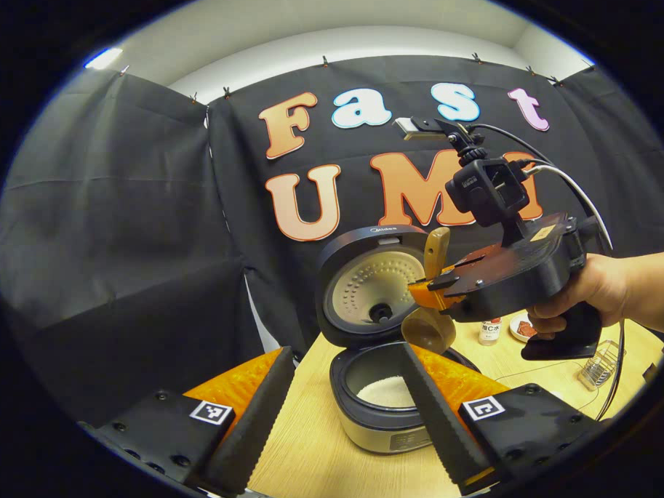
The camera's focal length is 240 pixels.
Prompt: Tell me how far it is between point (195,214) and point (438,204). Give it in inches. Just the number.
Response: 36.2

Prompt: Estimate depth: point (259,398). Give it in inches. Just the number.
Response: 3.1

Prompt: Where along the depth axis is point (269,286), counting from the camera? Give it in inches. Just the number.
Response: 41.2

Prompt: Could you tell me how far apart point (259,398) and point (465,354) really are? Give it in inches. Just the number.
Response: 25.2

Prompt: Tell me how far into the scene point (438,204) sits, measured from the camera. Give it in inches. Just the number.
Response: 28.7

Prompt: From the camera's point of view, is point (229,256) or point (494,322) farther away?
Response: point (229,256)

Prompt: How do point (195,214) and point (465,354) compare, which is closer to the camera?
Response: point (465,354)

